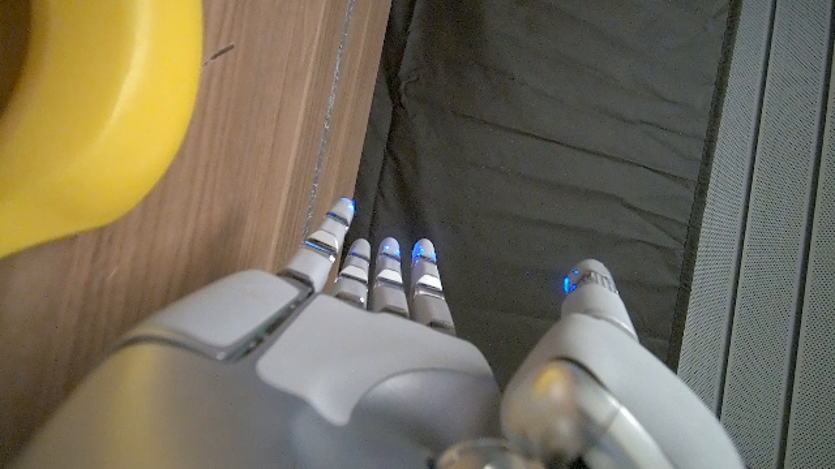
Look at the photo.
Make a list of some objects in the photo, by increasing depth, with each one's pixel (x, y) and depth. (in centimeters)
- black fabric sheet: [529, 141]; 65.5 cm
- gray perforated panel: [701, 364]; 115.4 cm

